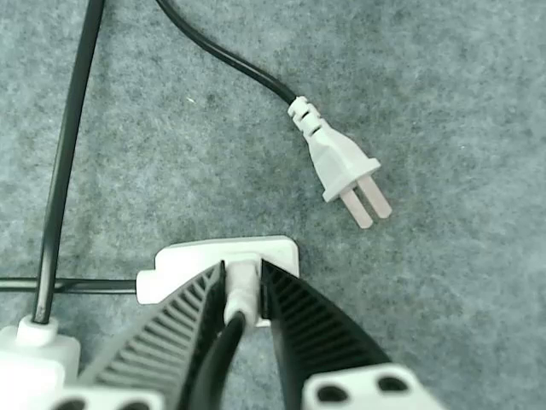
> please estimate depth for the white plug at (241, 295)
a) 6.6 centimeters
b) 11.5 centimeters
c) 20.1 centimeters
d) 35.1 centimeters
b)
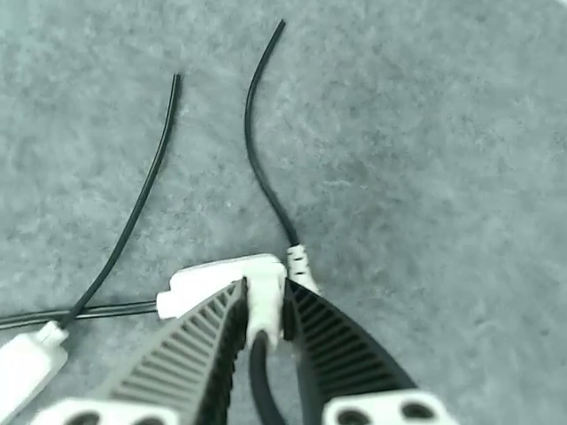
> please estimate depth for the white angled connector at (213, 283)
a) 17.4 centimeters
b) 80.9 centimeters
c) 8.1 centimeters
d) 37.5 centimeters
a)
